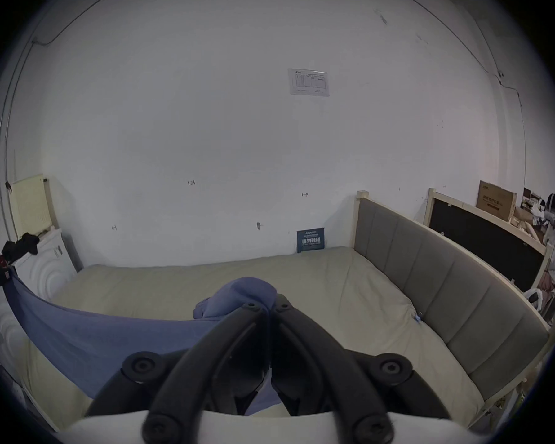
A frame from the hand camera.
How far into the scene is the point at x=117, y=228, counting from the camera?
The depth is 0.830 metres.

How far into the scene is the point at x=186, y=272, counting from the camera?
The depth is 0.863 metres.

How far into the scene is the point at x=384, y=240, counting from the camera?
The depth is 0.734 metres.

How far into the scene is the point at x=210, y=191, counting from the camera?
The depth is 0.875 metres.

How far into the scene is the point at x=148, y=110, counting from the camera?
The depth is 0.653 metres.

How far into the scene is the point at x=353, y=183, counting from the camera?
The depth is 0.993 metres.

